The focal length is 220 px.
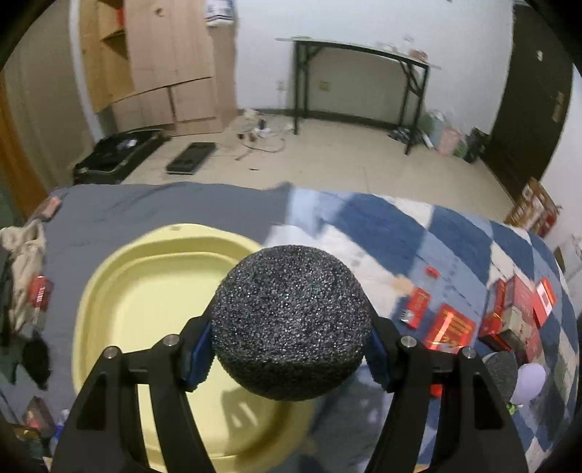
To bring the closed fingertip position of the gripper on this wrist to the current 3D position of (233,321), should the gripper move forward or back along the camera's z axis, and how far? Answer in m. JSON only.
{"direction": "back", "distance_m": 0.052}

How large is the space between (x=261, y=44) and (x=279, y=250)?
179.1 centimetres

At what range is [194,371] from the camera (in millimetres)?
64

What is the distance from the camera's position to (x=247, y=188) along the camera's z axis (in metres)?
0.31

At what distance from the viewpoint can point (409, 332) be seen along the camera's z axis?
178 mm

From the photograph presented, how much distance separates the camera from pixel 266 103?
5.110ft

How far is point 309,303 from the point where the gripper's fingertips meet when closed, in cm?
5.1

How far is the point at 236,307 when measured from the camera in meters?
0.08

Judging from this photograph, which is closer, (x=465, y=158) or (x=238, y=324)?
(x=238, y=324)

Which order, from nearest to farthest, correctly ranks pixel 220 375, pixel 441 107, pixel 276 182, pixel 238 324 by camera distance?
pixel 238 324 → pixel 220 375 → pixel 276 182 → pixel 441 107

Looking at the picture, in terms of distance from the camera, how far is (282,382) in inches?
2.77

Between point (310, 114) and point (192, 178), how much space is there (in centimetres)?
107.7

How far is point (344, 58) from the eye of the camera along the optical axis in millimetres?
1203

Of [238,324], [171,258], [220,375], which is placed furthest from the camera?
[171,258]

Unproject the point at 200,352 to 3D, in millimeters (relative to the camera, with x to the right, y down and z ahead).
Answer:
(-33, 43, 72)

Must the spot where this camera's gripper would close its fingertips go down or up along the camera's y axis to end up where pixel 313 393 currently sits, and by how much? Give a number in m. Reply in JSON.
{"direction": "down", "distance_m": 0.029}

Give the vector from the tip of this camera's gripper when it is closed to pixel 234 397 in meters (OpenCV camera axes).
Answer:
(-0.045, 0.099, 0.018)

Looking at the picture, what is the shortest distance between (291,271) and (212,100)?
1.54 metres

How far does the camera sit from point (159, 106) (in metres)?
1.19

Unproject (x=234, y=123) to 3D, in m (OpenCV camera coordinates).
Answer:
(-0.410, -0.855, 1.506)

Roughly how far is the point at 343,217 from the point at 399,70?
5.550 ft

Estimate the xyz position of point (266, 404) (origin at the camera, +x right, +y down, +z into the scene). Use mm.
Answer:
(-18, 131, 140)

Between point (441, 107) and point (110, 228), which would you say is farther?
point (441, 107)

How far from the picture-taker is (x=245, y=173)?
3.528 feet

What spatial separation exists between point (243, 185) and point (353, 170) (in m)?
0.58

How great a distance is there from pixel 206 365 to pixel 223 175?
42.85 inches

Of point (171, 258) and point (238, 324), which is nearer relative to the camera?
point (238, 324)
